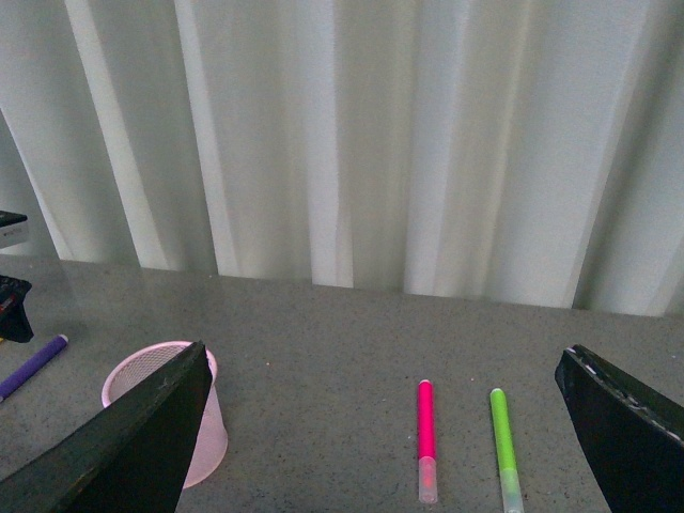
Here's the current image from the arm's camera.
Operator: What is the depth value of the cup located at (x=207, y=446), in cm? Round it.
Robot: 38cm
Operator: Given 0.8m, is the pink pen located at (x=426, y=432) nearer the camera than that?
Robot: yes
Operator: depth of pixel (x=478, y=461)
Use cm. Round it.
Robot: 39cm
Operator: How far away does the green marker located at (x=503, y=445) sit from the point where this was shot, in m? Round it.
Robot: 0.39m
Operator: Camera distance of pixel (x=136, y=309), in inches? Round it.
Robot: 24in
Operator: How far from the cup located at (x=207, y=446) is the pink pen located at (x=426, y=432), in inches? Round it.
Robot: 8in
